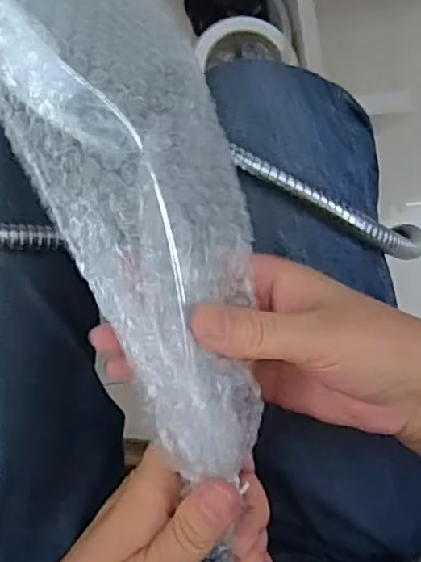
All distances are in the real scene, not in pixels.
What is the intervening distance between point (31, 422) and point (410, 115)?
964 millimetres

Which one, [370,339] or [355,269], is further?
[355,269]

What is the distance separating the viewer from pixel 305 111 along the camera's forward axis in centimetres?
34.0

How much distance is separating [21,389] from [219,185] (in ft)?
0.524

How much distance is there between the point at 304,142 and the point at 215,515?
19.7cm

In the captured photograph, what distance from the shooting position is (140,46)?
0.249 meters

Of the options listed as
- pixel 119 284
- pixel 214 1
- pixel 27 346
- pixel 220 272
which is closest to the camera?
pixel 119 284

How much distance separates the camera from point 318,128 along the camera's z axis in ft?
1.125

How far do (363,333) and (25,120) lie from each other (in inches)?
6.42

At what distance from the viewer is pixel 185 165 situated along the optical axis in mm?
250

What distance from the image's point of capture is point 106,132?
229 mm

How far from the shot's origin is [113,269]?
23.2 cm

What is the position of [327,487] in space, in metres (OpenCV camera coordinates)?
(0.065, 0.114, 0.360)

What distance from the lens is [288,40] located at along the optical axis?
614 mm

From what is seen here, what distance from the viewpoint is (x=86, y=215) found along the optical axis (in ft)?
0.759

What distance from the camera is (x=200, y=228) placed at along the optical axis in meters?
0.249

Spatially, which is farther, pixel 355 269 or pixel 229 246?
pixel 355 269

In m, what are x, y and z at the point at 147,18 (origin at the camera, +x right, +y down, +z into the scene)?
(-0.028, -0.117, 0.266)

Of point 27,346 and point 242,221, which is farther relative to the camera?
point 27,346

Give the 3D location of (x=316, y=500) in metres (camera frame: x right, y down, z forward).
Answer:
(0.058, 0.121, 0.359)

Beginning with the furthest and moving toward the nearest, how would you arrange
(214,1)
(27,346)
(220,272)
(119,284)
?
(214,1), (27,346), (220,272), (119,284)

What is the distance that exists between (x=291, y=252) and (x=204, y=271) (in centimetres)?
9.9

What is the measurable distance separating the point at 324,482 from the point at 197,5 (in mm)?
526
